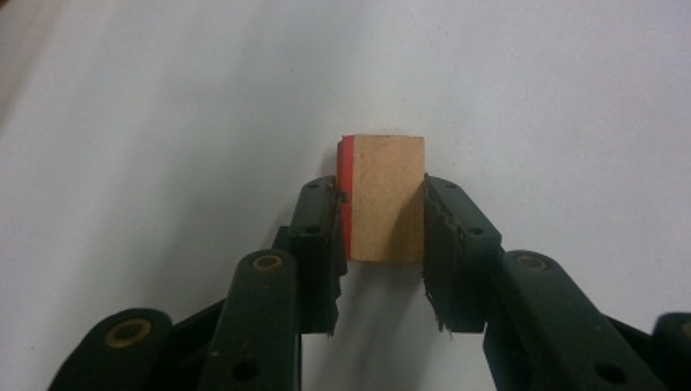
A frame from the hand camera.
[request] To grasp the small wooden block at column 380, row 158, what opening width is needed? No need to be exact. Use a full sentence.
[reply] Measured across, the small wooden block at column 380, row 158 comes to 0.02m.
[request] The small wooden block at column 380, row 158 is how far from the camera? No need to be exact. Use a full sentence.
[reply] Measured from the camera, the small wooden block at column 380, row 158 is 0.09m away.
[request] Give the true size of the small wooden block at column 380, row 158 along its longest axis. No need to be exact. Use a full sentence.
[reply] At full length, the small wooden block at column 380, row 158 measures close to 0.03m.
